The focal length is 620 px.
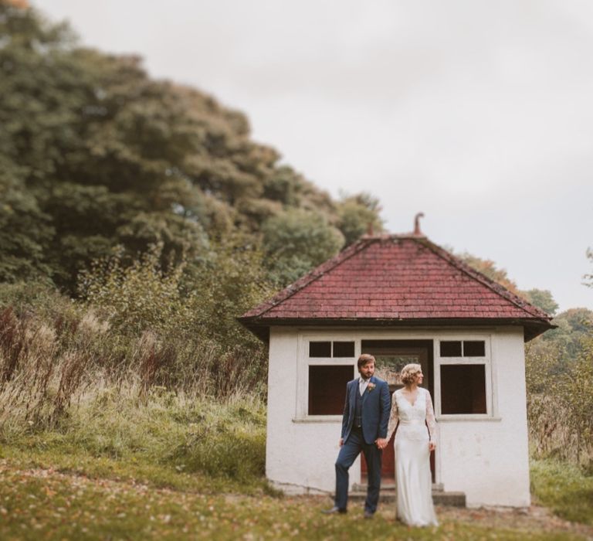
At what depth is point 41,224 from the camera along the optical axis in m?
23.0

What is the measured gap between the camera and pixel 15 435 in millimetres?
11742

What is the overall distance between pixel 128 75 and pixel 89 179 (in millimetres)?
4571

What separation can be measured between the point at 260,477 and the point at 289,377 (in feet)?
5.74

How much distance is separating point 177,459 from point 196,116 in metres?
20.4

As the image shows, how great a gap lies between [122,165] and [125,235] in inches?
129

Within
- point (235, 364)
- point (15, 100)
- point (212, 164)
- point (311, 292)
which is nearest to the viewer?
point (311, 292)

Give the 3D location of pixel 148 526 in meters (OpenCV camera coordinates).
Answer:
(-1.72, 2.98, 7.27)

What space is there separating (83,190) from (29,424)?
46.4 feet

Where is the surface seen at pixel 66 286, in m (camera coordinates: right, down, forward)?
(-8.47, 0.58, 23.03)

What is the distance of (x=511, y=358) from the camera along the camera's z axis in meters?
10.3

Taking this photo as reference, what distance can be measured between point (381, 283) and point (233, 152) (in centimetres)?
2195

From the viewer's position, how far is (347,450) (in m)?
8.24

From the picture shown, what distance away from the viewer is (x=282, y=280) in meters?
25.6

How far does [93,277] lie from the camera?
19219 mm

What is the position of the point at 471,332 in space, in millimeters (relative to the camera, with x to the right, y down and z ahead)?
(2920, 1038, 10430)

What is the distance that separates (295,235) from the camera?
2889 cm

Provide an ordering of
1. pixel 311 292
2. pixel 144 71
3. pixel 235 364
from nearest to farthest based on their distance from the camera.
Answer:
pixel 311 292, pixel 235 364, pixel 144 71

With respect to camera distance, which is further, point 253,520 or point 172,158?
point 172,158

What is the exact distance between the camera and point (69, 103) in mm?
22344

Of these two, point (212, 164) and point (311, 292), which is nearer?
point (311, 292)

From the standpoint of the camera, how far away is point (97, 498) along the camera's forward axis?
844 centimetres

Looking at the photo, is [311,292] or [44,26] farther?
[44,26]
